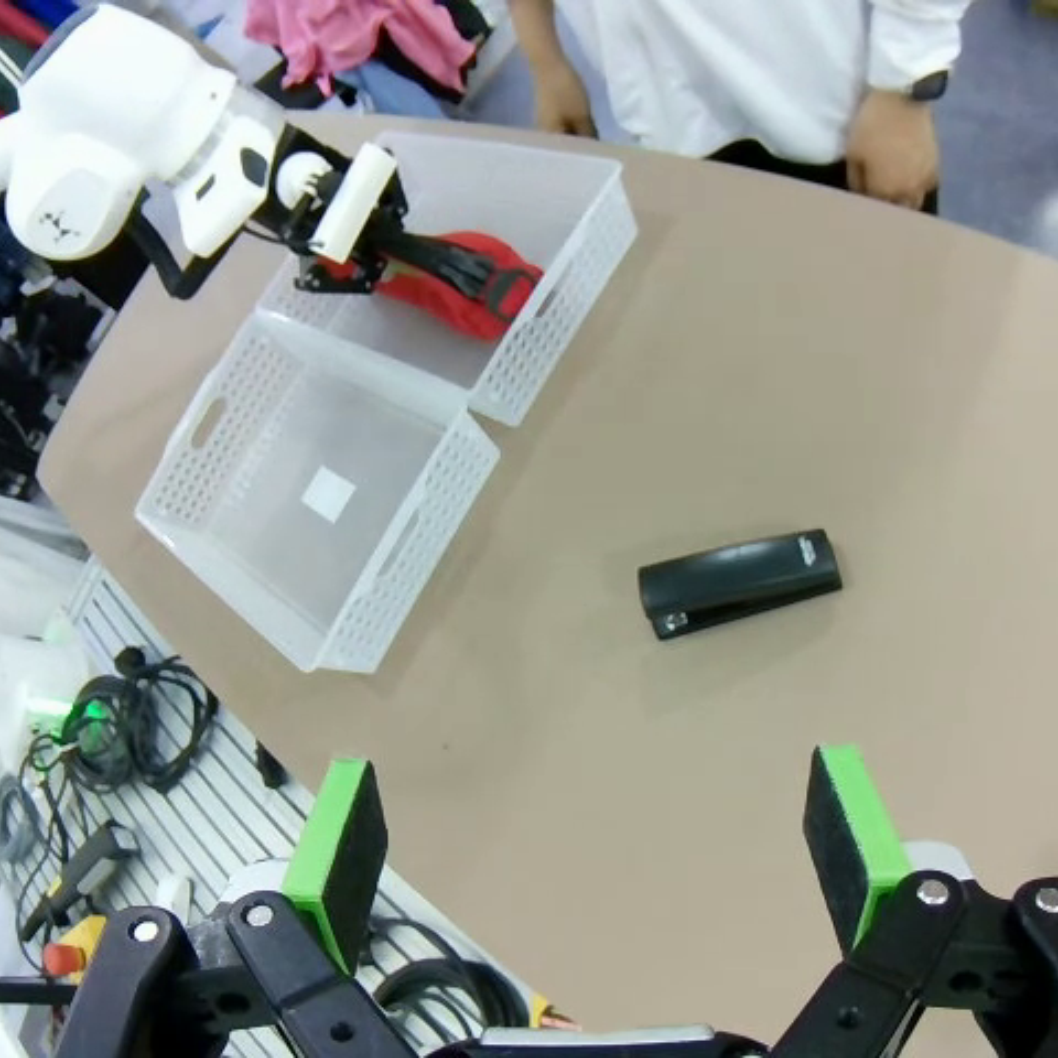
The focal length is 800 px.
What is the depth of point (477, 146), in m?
0.62
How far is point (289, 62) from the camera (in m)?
1.84
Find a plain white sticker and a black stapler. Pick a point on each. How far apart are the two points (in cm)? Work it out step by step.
Plain white sticker: pixel (329, 490), depth: about 65.1 cm
Black stapler: pixel (693, 594), depth: about 45.6 cm
Offset in the image plane: about 28.6 cm
Depth offset = 65.1 - 45.6 = 19.5 cm
Distance = sqrt(offset in the image plane^2 + depth offset^2) = sqrt(28.6^2 + 19.5^2) = 34.6 cm
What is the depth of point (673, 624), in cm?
48.8
